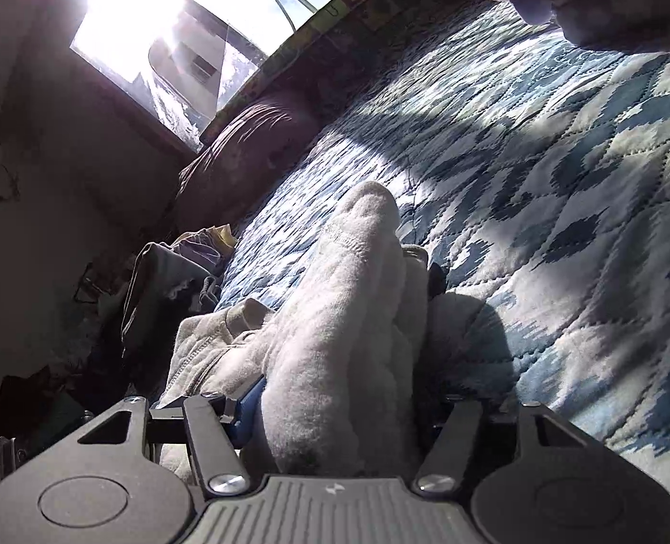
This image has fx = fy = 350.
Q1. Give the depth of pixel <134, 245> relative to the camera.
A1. Roughly 2.08 m.

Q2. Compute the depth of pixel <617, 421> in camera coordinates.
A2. Pixel <617, 421> sits about 0.07 m away.

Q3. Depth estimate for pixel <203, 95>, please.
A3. 1.62 m from the camera.

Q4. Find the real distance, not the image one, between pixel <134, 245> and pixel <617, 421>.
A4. It comes to 2.46 m.

